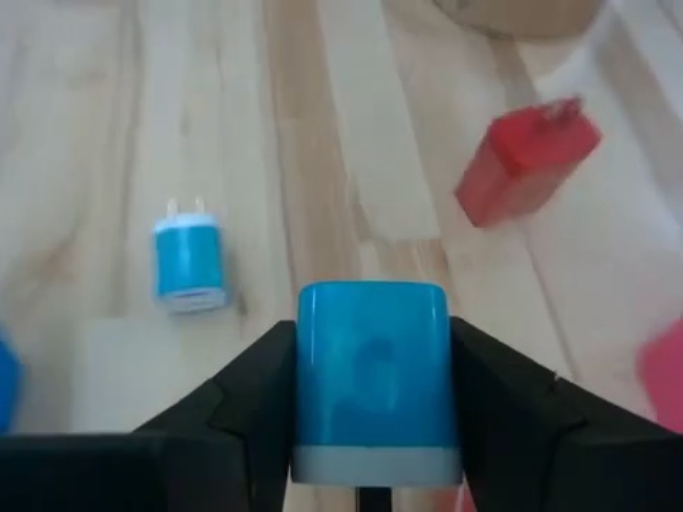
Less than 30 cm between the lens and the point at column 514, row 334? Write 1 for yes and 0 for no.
1
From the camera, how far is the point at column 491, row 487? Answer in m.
0.076 m
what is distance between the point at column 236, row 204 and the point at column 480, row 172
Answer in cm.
12.0 cm
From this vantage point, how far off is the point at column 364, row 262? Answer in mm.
224 mm
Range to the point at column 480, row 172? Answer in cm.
22.3 cm
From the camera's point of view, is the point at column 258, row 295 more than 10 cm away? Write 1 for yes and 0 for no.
1
